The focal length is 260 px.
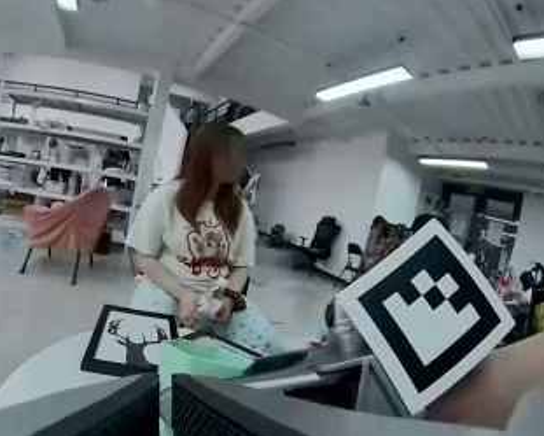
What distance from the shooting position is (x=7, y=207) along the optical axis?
2192 mm

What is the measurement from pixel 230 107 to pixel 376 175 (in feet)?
10.193

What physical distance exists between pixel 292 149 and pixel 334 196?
1497 millimetres

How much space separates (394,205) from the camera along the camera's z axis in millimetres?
5229

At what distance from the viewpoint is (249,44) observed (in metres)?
3.014

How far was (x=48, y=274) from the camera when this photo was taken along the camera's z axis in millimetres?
1642

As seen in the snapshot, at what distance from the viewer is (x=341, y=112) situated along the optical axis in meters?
4.625

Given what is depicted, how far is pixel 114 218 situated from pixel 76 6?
8.324 ft

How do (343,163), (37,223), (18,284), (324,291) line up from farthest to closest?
(343,163)
(324,291)
(37,223)
(18,284)

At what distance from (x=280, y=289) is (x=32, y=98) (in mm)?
4113

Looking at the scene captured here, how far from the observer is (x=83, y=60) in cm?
279.2

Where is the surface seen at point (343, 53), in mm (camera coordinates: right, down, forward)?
(919, -1841, 2989)

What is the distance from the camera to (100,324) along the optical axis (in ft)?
1.176

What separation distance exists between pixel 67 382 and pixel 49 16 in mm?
3848

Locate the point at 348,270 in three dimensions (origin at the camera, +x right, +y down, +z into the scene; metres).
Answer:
(1.338, 0.865, 4.733)

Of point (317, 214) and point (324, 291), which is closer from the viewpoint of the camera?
point (324, 291)

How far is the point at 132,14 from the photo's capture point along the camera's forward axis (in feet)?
7.696

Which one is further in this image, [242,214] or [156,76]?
[156,76]

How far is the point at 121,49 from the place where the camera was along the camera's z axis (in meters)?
3.027

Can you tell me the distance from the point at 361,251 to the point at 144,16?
15.419 feet

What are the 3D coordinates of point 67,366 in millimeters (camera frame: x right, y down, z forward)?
(-256, 202, 244)

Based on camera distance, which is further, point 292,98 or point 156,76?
point 292,98

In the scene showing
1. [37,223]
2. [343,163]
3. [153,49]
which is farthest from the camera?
[343,163]
